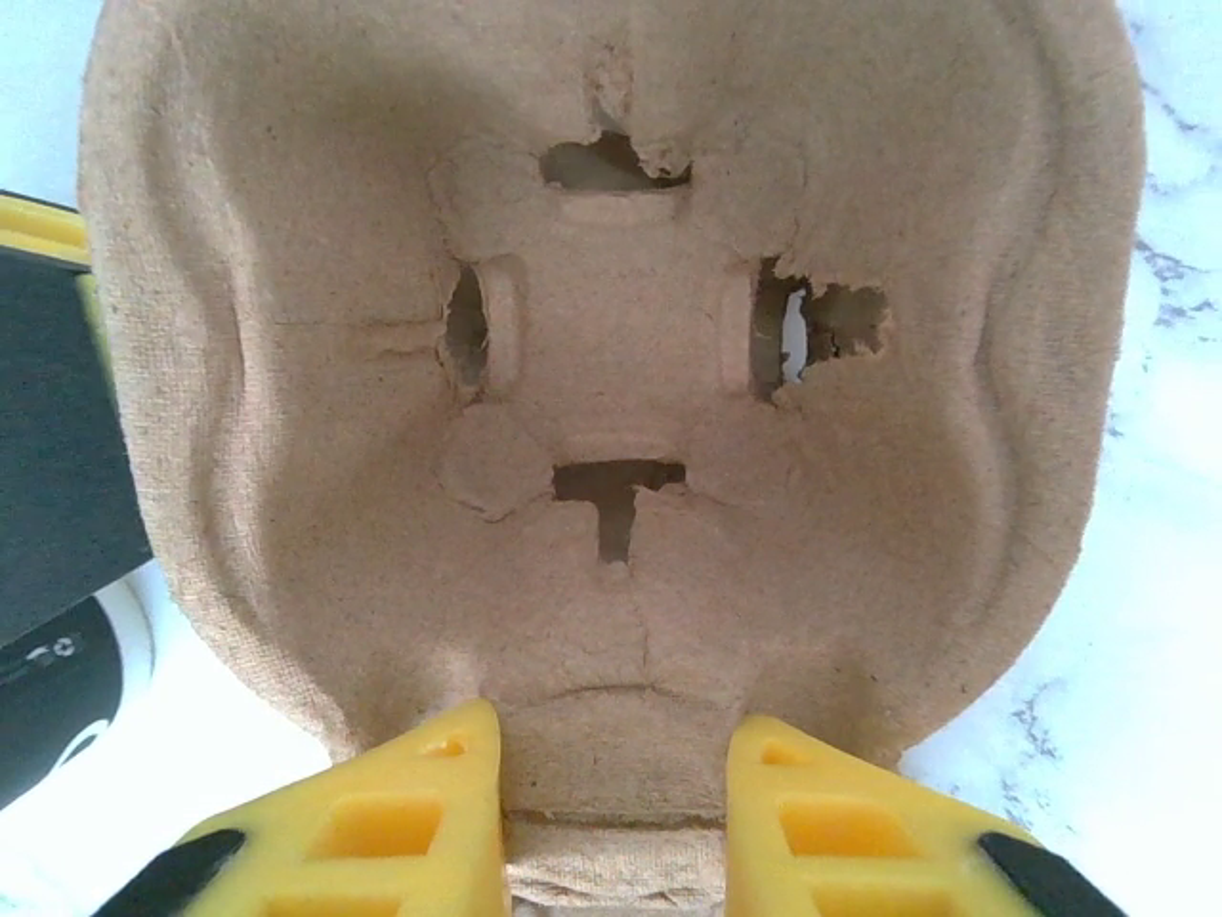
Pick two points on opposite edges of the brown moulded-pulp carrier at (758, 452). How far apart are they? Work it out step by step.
Real size ≈ 10.3 cm
Edge pixels: (130, 452), (1098, 452)
Size in pixels = 1098 - 130 = 968 px
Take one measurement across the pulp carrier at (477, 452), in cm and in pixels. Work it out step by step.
Real size ≈ 10.3 cm
Edge pixels: (130, 452), (1098, 452)
Size in pixels = 1098 - 130 = 968 px
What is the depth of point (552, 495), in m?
0.111
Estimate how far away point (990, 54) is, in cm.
7.1
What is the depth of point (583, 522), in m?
0.106
